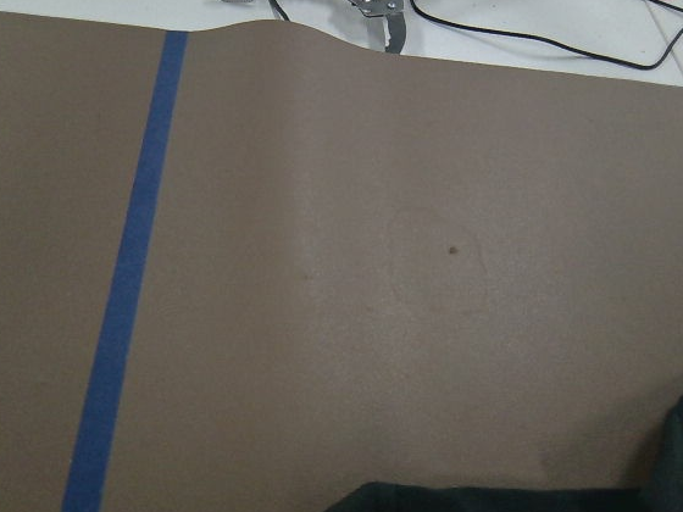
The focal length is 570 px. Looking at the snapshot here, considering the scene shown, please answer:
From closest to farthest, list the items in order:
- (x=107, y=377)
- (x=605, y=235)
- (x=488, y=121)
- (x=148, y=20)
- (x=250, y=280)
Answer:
(x=107, y=377), (x=250, y=280), (x=605, y=235), (x=488, y=121), (x=148, y=20)

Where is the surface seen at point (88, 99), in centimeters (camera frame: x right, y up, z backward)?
(-10.6, 6.6, -23.8)

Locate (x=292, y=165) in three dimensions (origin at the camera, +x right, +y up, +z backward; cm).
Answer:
(-2.0, 3.8, -23.5)

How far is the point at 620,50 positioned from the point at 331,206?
41.1cm

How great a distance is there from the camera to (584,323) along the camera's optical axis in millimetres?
216

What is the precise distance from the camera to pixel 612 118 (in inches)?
11.11

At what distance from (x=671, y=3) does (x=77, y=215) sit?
1.978 ft

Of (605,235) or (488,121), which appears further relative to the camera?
(488,121)

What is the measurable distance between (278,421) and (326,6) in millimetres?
388

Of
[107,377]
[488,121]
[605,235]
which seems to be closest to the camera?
[107,377]

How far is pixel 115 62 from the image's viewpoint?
0.826 ft

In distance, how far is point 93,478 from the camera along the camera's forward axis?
164mm

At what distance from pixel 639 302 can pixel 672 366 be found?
0.027 m

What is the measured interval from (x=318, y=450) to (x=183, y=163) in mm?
123

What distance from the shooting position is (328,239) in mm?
219

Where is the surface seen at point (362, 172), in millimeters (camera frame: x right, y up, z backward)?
(9, 35, -239)

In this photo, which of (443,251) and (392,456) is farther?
(443,251)

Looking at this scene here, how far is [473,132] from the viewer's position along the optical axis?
0.859ft

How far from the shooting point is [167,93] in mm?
246

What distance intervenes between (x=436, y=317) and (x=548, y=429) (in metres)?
0.053

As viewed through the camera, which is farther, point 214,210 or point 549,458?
point 214,210

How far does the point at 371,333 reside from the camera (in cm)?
20.1

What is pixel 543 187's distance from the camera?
0.821 feet
